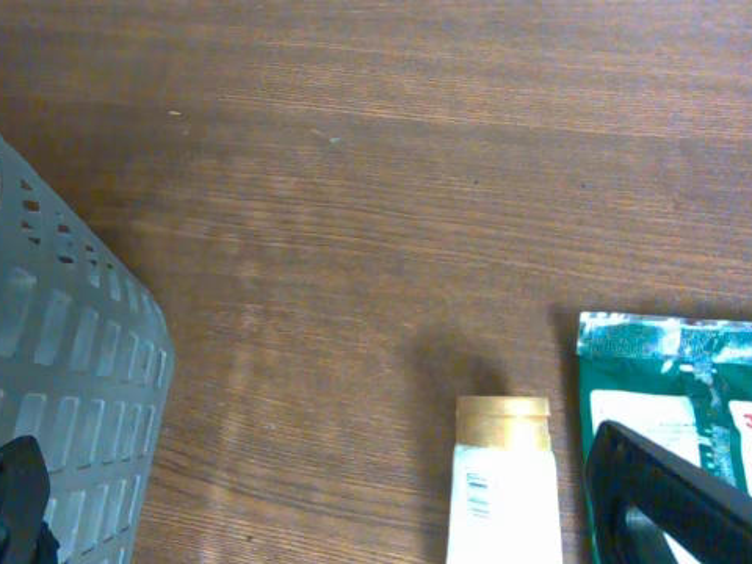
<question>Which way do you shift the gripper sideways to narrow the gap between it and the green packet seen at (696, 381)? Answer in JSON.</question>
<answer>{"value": "right"}</answer>
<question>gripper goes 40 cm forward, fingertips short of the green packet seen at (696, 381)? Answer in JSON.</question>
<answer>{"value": false}</answer>
